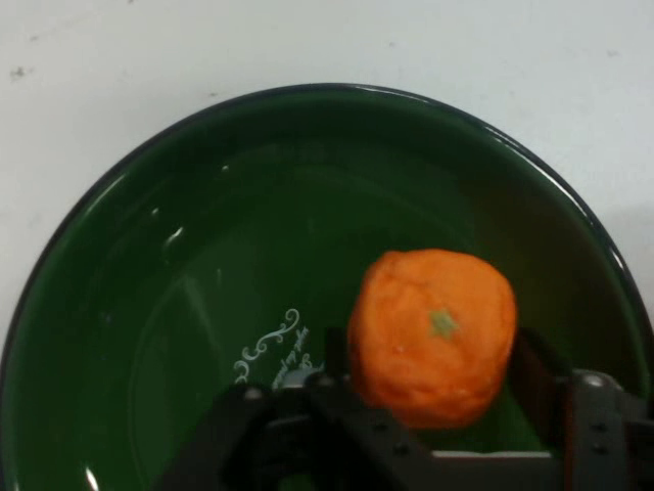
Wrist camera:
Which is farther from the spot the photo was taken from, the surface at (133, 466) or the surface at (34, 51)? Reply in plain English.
Looks like the surface at (34, 51).
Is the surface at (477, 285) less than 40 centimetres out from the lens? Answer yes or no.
Yes.
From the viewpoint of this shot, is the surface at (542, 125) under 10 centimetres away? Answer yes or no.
No.
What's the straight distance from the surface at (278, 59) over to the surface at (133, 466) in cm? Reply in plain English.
About 18.0 centimetres, straight-line.
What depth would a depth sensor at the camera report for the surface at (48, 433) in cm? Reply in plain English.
About 22.5 centimetres from the camera.
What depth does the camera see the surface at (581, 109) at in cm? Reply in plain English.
25.3 centimetres or so.
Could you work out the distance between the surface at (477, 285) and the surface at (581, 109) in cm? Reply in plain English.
approx 11.9 centimetres
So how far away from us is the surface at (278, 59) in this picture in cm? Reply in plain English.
Roughly 28.0 centimetres.
